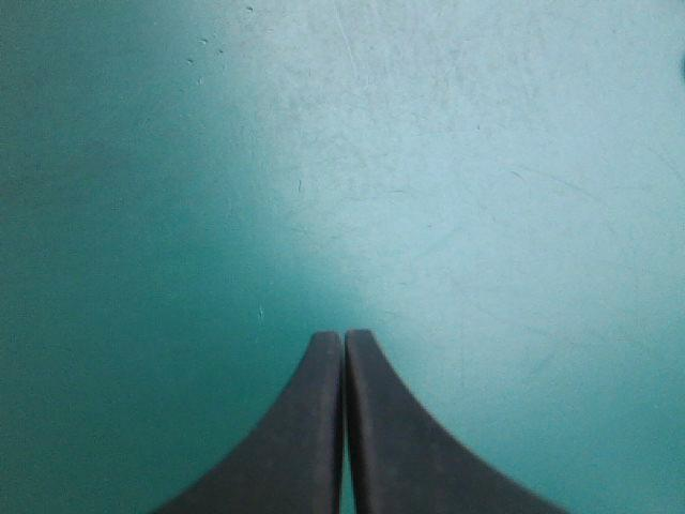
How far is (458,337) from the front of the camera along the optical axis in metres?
0.264

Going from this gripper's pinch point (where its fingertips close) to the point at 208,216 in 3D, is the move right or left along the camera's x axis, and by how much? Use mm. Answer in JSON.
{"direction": "left", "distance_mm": 68}

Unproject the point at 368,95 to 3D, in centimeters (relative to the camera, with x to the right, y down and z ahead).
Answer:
(1.6, -7.0, 27.7)

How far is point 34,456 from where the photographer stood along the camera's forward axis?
0.837 feet

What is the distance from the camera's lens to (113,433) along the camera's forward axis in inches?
10.15

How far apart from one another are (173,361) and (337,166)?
0.417ft

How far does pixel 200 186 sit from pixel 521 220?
0.165m

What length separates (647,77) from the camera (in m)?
0.279

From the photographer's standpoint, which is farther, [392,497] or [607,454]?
[607,454]

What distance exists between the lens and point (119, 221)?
269mm

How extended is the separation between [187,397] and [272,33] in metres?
0.191

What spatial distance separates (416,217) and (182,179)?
122 mm

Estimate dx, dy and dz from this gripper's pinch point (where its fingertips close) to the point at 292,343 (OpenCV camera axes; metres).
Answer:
(-0.024, 0.025, 0.143)

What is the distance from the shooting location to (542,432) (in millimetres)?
259

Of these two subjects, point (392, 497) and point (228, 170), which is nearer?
point (392, 497)

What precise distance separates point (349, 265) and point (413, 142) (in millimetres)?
72

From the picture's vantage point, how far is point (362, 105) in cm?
27.6

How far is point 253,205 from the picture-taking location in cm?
27.0

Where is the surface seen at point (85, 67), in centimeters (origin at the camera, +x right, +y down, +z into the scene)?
(-13.1, -8.4, 27.7)

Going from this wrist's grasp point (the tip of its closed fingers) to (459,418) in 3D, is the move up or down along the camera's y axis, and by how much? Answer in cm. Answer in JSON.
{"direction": "down", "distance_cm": 6.0}

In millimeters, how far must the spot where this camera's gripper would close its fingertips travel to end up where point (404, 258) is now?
152

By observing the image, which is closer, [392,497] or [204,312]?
[392,497]

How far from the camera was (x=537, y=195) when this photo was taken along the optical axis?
0.272m

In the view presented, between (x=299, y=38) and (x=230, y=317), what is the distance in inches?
5.88

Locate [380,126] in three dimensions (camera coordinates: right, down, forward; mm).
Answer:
(22, -54, 275)
